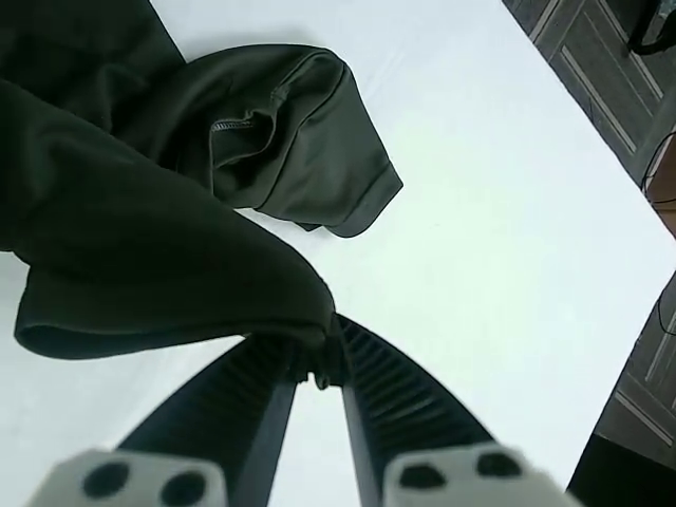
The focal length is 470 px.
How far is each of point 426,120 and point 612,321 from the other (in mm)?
270

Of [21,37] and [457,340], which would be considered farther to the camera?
[457,340]

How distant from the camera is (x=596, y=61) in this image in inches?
49.57

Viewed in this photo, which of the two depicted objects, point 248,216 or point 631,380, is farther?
point 631,380

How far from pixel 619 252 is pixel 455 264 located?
188 mm

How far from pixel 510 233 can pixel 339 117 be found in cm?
18.1

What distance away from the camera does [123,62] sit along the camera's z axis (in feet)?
0.81

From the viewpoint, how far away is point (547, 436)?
1.383 feet

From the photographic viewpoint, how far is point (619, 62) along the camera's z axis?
1.30m

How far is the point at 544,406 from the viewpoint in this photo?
1.365 ft

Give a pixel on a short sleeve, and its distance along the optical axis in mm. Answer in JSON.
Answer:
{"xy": [316, 137], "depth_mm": 271}

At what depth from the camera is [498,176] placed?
37.1 cm

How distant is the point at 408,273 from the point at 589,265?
19.1 centimetres

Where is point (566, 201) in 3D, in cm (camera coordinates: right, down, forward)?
(18.6, -4.5, 40.6)

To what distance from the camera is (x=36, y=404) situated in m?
0.25

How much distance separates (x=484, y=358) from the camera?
0.38 m

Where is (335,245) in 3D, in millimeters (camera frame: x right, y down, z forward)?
(-8, -6, 316)

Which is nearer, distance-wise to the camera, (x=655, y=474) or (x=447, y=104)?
(x=447, y=104)
